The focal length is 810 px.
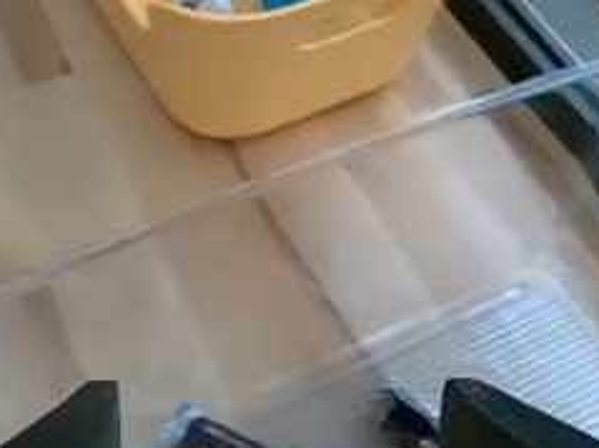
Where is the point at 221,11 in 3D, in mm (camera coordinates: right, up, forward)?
(-36, 96, 377)

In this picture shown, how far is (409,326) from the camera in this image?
308mm

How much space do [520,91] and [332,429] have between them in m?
0.187

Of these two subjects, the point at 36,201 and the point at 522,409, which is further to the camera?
the point at 36,201

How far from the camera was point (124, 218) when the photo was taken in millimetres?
320

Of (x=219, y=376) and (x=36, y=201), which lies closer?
(x=219, y=376)

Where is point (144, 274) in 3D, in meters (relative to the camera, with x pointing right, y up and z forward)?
(-0.059, -0.019, 0.306)

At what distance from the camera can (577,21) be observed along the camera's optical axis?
5.744 ft

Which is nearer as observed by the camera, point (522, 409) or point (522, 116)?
point (522, 409)

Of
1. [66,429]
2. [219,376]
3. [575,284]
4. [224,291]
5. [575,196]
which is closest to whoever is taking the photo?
[66,429]

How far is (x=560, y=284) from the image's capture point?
32.8 cm

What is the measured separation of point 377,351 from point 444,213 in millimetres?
73

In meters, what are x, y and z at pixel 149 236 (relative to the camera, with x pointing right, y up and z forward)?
(-0.059, -0.005, 0.316)

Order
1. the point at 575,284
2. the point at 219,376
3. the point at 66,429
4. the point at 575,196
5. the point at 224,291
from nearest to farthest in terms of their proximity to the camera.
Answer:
the point at 66,429, the point at 219,376, the point at 224,291, the point at 575,284, the point at 575,196

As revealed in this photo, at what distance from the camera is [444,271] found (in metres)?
0.325

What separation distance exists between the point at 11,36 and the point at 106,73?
0.050 m

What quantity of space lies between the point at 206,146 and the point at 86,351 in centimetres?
10.6

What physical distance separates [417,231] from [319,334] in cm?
6.4

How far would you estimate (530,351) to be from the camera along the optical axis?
0.308m

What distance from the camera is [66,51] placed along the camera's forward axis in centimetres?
37.0

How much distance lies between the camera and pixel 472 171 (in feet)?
1.171

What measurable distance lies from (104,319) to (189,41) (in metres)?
0.104

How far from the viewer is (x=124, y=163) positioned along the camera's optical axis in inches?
13.22
